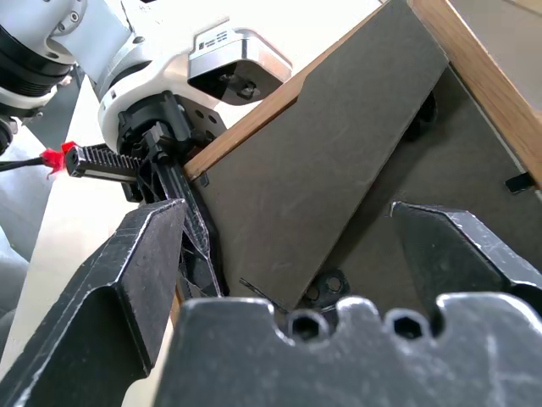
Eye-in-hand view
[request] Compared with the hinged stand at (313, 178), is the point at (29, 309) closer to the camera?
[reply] No.
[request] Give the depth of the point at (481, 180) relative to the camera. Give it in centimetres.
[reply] Approximately 10.1 centimetres.
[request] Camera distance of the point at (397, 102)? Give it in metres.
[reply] Approximately 0.113 metres.
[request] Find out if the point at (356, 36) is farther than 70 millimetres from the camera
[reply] Yes.
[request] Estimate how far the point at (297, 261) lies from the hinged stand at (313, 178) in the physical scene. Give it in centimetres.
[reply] Approximately 3.3 centimetres.
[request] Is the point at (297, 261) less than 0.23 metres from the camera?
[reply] Yes.
